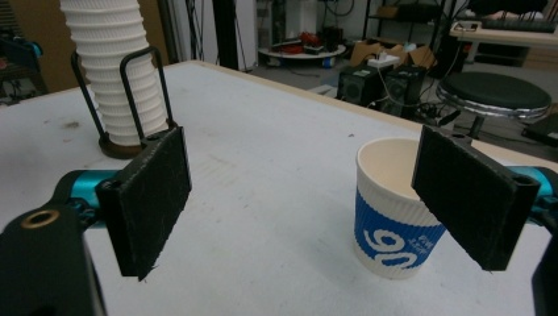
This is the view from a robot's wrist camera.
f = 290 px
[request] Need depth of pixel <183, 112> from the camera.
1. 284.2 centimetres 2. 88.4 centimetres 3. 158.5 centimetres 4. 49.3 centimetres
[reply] 4
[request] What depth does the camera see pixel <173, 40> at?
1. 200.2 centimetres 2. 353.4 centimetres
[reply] 1
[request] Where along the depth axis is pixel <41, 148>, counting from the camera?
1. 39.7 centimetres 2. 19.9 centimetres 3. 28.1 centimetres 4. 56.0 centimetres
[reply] 1
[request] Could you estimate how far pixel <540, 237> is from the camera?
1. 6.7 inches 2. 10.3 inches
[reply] 2
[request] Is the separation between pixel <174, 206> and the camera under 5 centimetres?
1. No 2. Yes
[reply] 1
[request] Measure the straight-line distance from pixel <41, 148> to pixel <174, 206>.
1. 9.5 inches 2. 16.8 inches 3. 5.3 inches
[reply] 2
